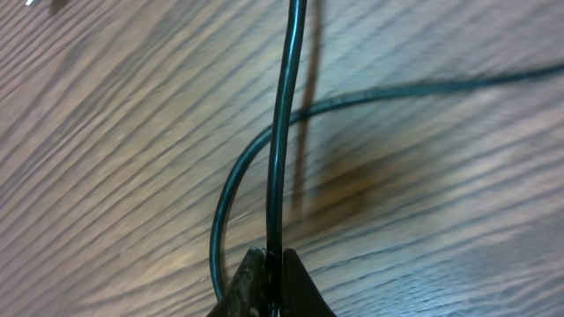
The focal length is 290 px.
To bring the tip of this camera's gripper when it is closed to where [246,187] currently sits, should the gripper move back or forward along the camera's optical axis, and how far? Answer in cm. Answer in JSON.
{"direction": "forward", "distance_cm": 3.8}

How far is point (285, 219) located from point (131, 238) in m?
0.083

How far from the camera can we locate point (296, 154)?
0.127m

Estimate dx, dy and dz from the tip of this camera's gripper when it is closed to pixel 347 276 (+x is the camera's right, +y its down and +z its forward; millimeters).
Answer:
(30, 18, 30)

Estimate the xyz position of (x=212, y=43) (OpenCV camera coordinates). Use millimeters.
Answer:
(-31, -53, 133)

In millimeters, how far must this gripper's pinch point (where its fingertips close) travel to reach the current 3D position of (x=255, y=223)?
40

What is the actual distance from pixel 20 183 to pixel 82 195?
4.3 centimetres

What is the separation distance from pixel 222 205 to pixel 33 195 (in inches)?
4.57

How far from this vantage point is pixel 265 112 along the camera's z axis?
12.9cm

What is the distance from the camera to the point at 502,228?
11.1 centimetres

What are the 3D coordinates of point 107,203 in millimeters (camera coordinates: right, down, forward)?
(-91, 25, 150)

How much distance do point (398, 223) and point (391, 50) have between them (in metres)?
0.071

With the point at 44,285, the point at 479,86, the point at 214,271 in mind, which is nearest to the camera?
the point at 479,86

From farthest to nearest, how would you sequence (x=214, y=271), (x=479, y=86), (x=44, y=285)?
(x=44, y=285), (x=214, y=271), (x=479, y=86)

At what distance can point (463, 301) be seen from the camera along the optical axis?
0.379ft

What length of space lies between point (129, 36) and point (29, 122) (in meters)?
0.079

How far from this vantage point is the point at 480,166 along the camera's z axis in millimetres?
112

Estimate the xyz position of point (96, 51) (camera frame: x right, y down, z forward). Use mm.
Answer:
(-95, -55, 147)

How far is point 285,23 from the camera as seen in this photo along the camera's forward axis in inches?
4.93

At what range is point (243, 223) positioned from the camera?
13.4cm

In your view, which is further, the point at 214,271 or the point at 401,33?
the point at 214,271

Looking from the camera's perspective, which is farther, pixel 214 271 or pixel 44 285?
pixel 44 285

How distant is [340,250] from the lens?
0.411 feet

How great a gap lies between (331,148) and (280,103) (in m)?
0.029

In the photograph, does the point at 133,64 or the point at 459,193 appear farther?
the point at 133,64

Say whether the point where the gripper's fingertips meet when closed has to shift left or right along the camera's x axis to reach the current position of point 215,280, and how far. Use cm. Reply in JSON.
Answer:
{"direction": "left", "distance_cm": 3.1}

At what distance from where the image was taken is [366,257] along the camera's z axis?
12.3 centimetres
